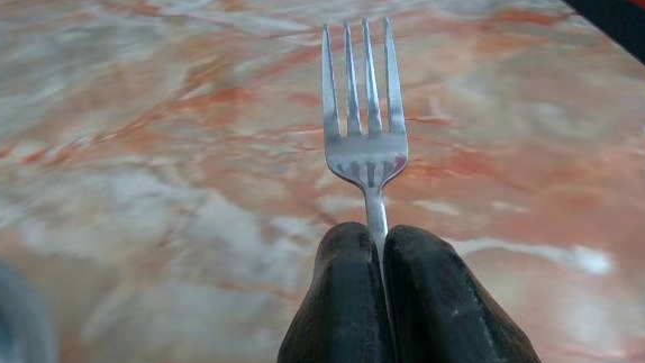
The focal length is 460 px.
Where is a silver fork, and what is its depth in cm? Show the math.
Pixel: (369, 159)
Edges: (324, 145), (407, 139)
Size in pixels = √((407 − 324)² + (145 − 139)²) = 83 px
Physical size ≈ 2.4 cm
Distance from the camera = focal length × physical size / size in pixels = 460 × 2.4 / 83 = 13.3 cm
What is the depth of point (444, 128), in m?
0.282
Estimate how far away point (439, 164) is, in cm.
25.3
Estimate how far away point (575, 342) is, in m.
0.167
